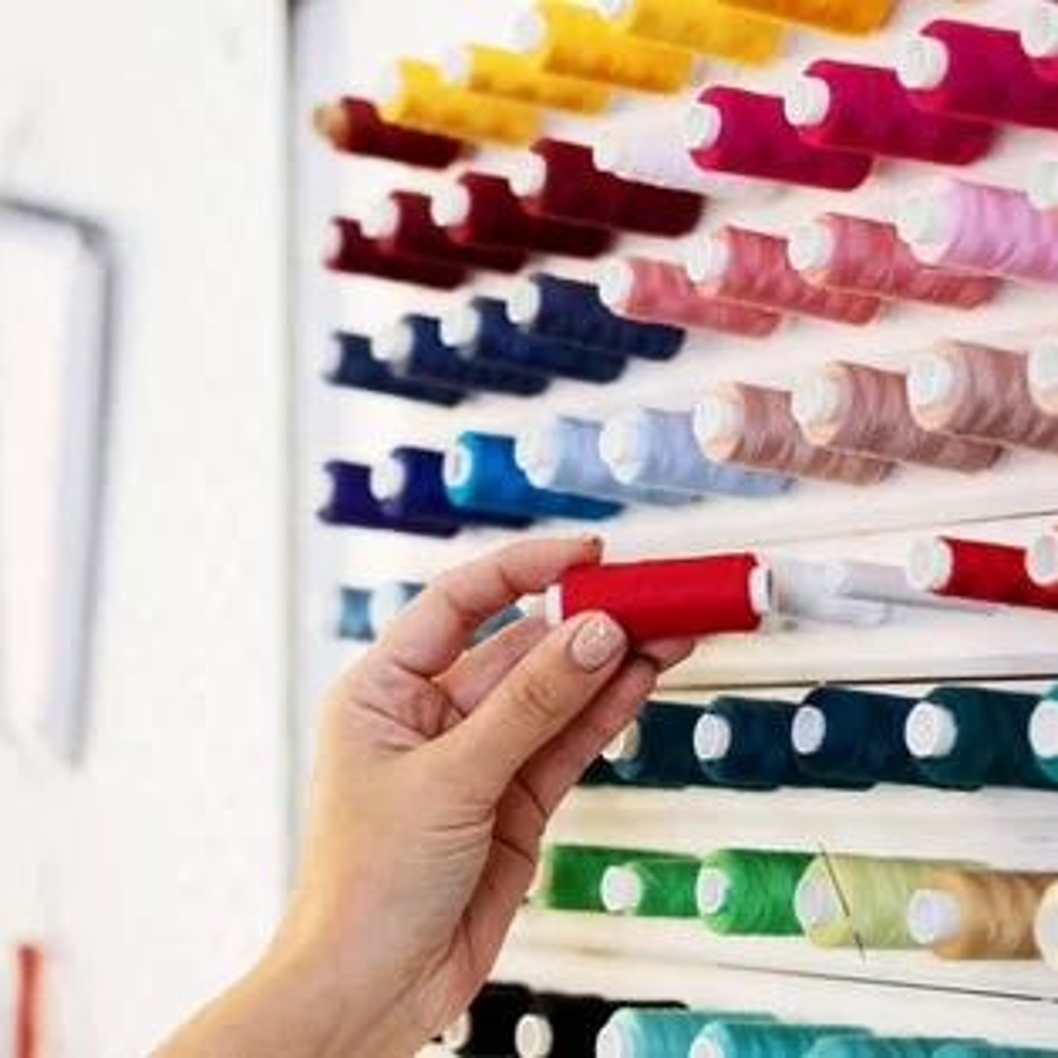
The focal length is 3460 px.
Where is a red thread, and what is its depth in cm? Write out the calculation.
Location: (665, 598)
Edge pixels: (561, 594), (753, 601)
Size in pixels = sqrt((753 - 561)^2 + (601 - 594)^2) = 192 px
Real size: about 5.4 cm
Distance = focal length * real size / size in pixels = 3460 * 5.4 / 192 = 97.3 cm
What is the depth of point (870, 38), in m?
1.03
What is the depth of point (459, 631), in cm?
108.3
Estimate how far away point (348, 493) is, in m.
1.16
